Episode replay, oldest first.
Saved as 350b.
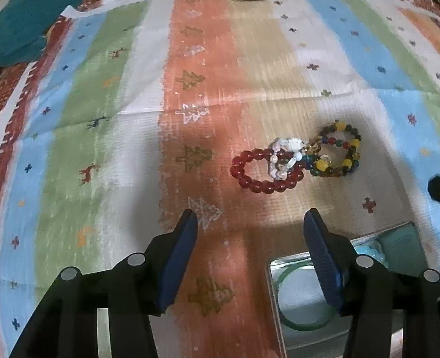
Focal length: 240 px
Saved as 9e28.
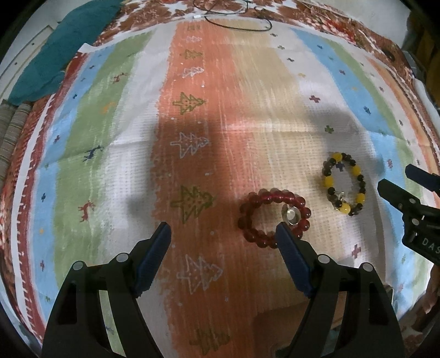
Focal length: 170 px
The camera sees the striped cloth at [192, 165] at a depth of 17.6 cm.
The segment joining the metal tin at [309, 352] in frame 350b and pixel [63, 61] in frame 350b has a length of 61.8 cm.
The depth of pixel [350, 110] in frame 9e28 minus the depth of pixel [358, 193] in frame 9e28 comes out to 4.2 cm.
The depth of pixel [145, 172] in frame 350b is 26.8 cm.
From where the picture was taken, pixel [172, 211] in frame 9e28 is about 15.9 cm away.
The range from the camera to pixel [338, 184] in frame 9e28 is 17.5 cm.
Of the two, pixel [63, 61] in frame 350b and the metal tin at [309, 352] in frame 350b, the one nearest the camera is the metal tin at [309, 352] in frame 350b.
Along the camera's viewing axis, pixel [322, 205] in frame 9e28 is 16.8 cm out.
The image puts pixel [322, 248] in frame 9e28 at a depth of 15.3 cm.
